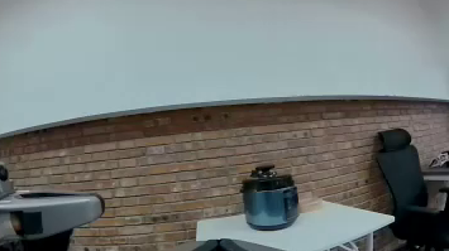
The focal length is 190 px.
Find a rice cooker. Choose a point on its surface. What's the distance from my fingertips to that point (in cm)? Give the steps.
Where the fingertips would meet: at (207, 238), depth: about 10.7 cm
Rice cooker: at (268, 198), depth: about 77.6 cm
Forward = object depth - fingertip depth = 77.6 - 10.7 = 66.9 cm
Right of the fingertips: about 21.5 cm
Down from the fingertips: about 15.7 cm
Distance = sqrt(forward^2 + right^2 + down^2) = sqrt(66.9^2 + 21.5^2 + 15.7^2) = 72.0 cm
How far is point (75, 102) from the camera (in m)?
0.98
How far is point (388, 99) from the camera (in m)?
1.26
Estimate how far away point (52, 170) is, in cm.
104.9
